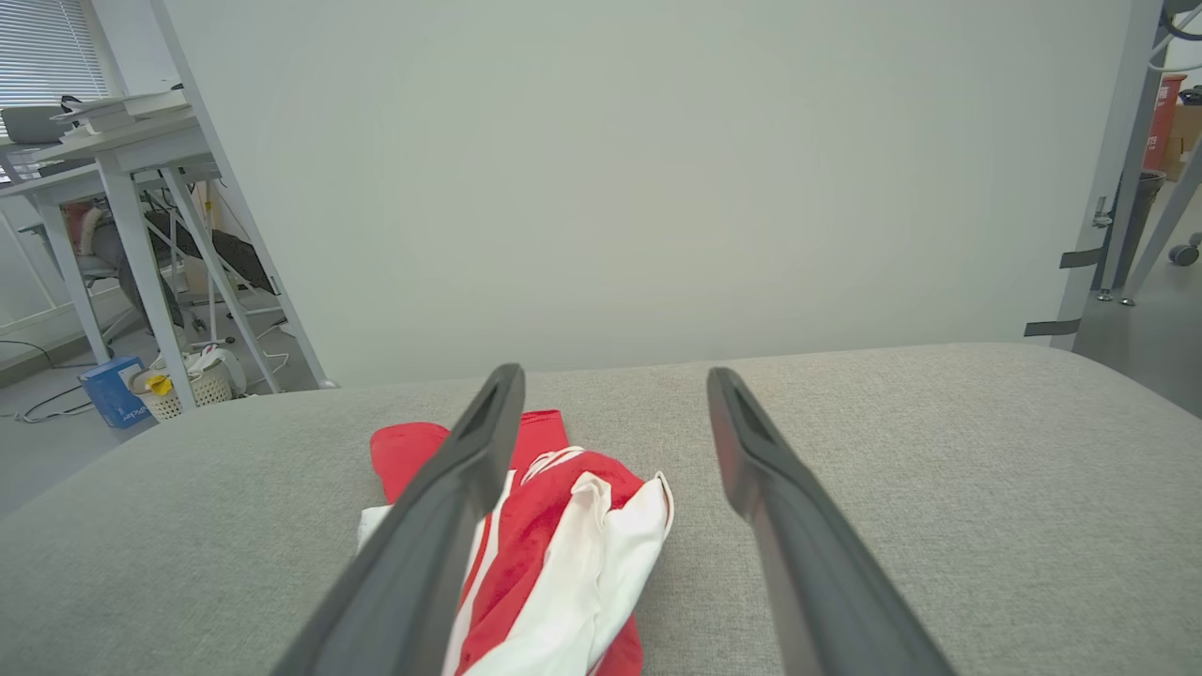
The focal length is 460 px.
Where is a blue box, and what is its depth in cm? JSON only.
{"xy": [123, 409], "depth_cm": 130.9}
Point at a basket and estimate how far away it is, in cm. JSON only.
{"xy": [210, 381], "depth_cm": 128.3}
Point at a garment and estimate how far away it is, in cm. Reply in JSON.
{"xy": [577, 524], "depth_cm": 20.0}
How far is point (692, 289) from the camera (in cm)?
61.2
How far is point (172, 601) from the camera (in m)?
0.273
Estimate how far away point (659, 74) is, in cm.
51.0
